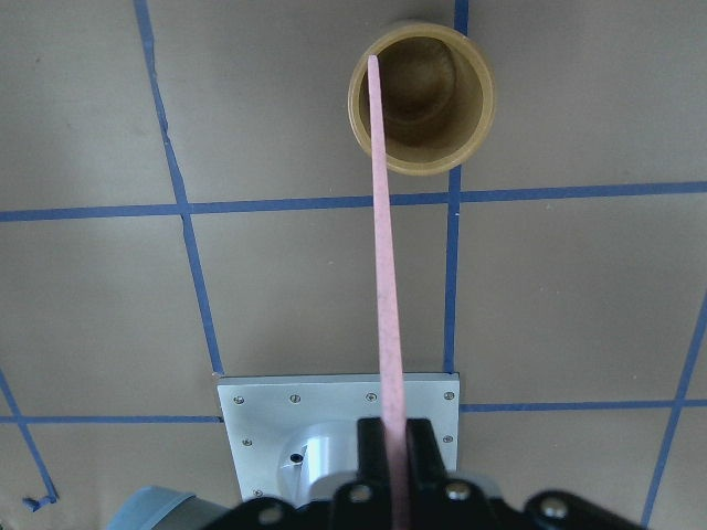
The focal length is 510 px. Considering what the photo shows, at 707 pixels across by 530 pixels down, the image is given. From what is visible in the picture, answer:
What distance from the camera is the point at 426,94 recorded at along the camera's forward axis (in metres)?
0.392

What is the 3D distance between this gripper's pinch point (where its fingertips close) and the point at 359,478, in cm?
4.2

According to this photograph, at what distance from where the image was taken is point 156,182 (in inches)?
17.43

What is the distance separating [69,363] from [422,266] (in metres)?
0.387

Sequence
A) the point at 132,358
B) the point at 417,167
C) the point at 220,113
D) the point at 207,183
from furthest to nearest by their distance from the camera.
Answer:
the point at 132,358 → the point at 207,183 → the point at 220,113 → the point at 417,167

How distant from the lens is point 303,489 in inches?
20.09

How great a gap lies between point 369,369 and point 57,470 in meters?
0.414

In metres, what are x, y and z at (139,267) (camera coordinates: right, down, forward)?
(-0.208, 0.006, 0.482)

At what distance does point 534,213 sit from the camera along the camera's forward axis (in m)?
0.440

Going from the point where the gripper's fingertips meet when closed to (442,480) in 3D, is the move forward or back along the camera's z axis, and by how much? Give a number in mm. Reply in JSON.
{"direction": "back", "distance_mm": 40}

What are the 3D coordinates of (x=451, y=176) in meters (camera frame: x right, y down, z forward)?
(0.076, -0.072, 0.428)

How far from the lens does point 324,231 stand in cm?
45.6

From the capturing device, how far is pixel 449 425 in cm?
54.1

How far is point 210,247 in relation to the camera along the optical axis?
0.469 metres

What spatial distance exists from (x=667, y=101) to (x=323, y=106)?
26.8 cm

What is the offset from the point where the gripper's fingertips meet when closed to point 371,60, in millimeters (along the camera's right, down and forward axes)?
(-4, -174, 129)

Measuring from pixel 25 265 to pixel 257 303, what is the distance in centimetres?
22.4

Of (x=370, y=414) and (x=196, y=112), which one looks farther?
(x=370, y=414)

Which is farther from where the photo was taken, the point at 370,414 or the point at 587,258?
the point at 370,414

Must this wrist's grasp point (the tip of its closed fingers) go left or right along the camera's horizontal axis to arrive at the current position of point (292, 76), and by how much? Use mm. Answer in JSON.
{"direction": "left", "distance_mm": 64}

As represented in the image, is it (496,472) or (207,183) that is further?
(496,472)

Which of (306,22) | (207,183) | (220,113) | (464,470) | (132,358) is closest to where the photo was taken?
(306,22)

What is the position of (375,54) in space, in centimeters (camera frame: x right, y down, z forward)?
(0.9, -12.4, 30.4)

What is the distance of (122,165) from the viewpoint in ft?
1.434

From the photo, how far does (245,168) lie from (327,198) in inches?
2.89

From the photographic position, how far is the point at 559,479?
58.6 cm

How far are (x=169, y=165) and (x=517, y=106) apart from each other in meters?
0.291
